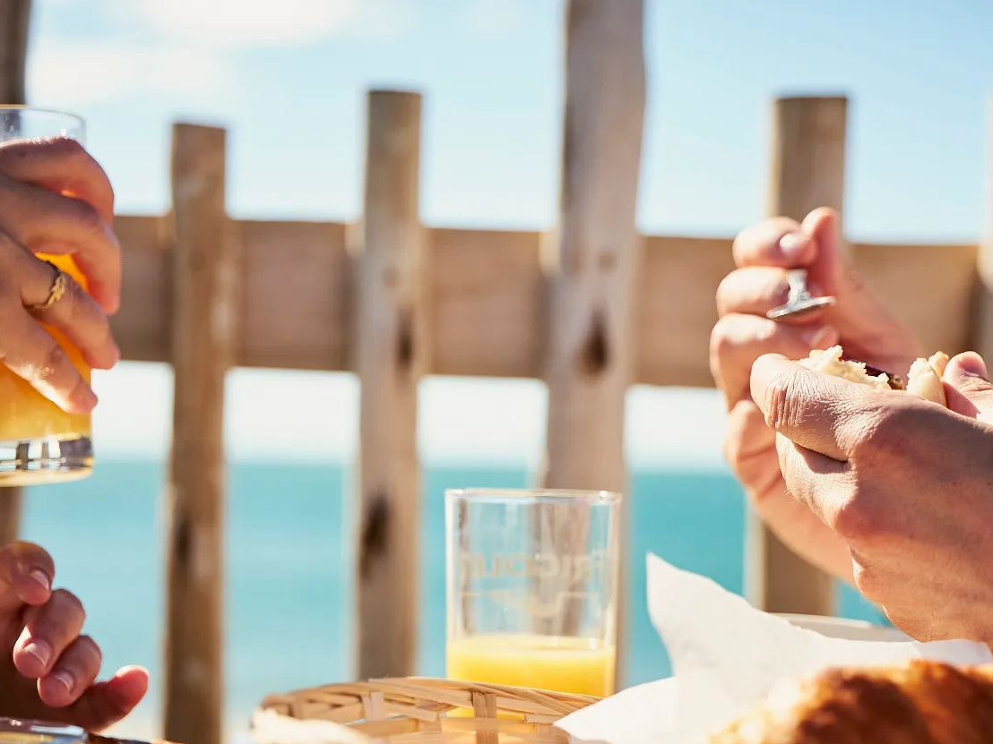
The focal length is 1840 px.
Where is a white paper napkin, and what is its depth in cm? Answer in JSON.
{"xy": [713, 677], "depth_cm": 60.2}
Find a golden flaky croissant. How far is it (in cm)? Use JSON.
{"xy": [885, 739], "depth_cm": 50.7}
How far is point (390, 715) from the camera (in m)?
0.691
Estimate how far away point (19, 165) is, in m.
0.793
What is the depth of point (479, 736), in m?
0.703
